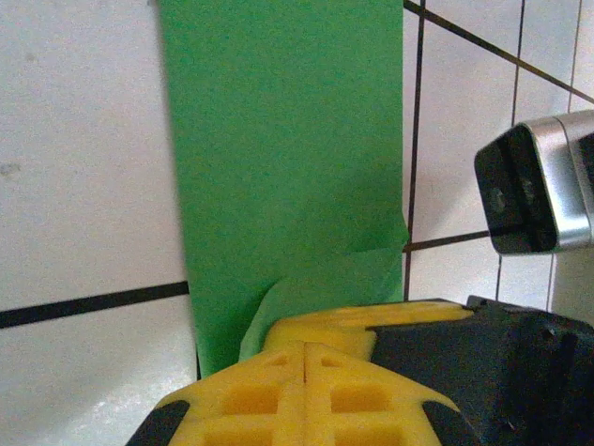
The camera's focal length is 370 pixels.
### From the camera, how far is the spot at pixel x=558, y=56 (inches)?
10.2 inches, roughly.

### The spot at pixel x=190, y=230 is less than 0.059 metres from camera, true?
No.

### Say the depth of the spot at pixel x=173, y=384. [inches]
It's roughly 4.0 inches from the lens.

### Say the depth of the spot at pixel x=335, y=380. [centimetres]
About 7.1 centimetres.

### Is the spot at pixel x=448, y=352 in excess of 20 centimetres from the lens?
No.

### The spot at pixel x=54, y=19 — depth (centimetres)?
Maybe 7.7 centimetres.

